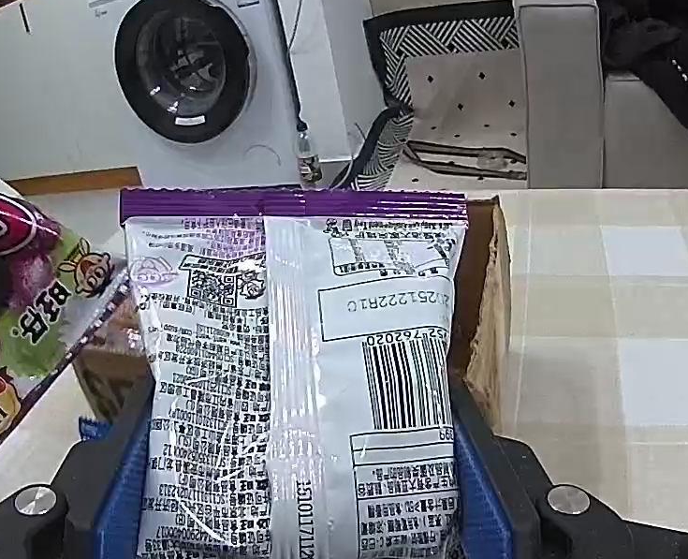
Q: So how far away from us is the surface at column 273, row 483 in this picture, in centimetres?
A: 10.0 centimetres.
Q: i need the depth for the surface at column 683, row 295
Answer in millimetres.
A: 398 millimetres.
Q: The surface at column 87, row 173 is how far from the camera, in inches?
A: 94.9 inches.
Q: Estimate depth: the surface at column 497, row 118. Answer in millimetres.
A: 2414 millimetres.
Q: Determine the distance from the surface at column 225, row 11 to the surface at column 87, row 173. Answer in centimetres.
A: 115.0 centimetres.
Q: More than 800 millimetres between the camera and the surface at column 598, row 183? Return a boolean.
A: True
